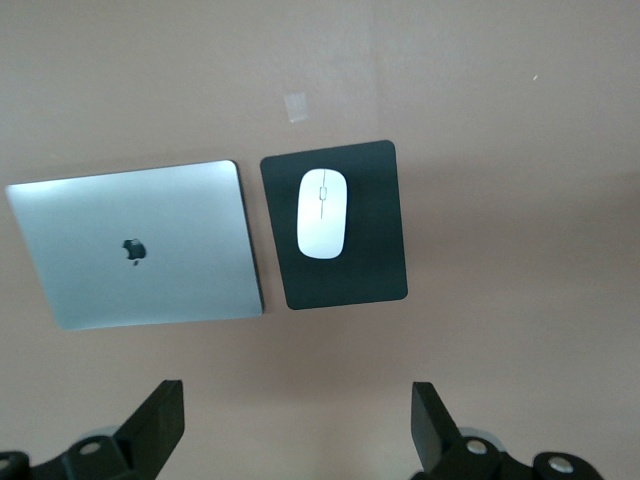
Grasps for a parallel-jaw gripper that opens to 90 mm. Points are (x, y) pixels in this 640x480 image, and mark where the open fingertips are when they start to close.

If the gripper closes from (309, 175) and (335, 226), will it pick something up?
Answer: No

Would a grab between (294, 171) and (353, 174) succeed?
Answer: No

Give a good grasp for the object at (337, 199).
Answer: [[291, 212], [353, 214]]

